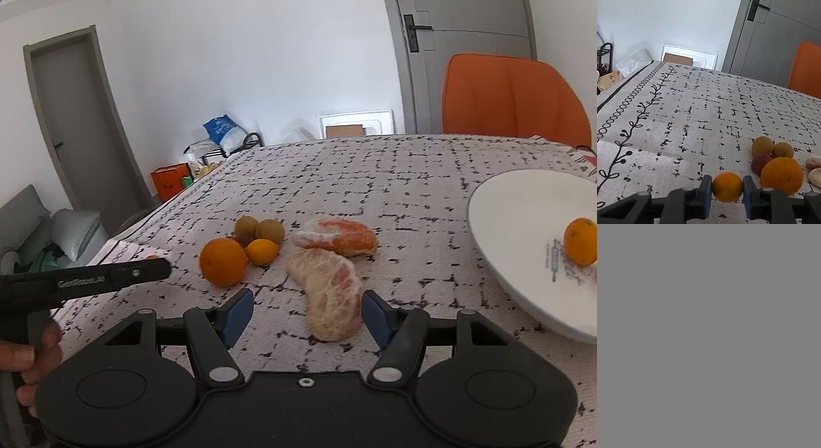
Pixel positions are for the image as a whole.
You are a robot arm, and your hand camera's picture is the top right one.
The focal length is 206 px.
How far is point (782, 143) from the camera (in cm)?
25.2
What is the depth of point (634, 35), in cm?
148.0
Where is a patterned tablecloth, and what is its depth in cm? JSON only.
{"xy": [681, 124], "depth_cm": 25.9}
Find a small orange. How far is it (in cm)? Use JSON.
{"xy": [727, 186], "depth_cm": 12.9}
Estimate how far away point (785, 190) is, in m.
0.187
